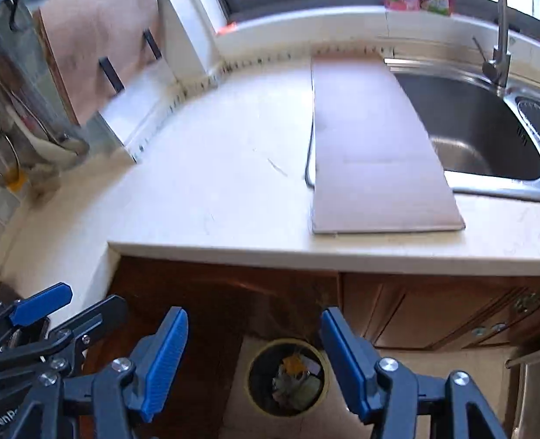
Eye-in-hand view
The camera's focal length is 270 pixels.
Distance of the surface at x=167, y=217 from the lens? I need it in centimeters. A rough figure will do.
Somewhere near 35 centimeters.

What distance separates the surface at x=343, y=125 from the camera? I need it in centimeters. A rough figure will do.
Close to 36 centimeters.

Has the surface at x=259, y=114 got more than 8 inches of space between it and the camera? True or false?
True

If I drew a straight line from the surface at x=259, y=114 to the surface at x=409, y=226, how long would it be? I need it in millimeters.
approx 329 millimeters

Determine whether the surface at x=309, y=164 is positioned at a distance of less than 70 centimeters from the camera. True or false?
True

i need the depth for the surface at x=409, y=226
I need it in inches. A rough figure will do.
Looks like 9 inches.

